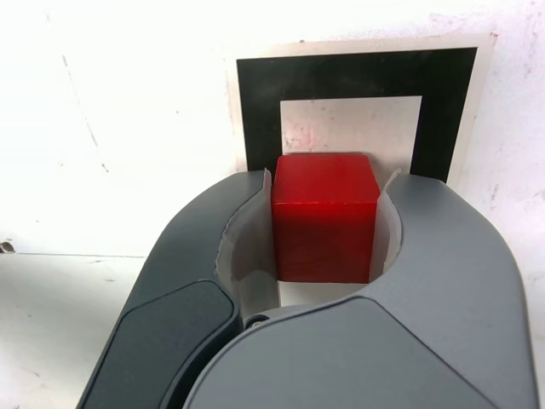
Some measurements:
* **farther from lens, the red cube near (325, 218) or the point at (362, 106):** point at (362, 106)
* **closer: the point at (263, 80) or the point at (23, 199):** point at (263, 80)
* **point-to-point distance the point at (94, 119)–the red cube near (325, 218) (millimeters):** 125
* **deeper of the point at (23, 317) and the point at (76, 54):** point at (23, 317)
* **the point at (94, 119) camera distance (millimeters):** 163
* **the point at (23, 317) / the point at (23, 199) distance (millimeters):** 115
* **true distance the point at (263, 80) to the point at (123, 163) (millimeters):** 86
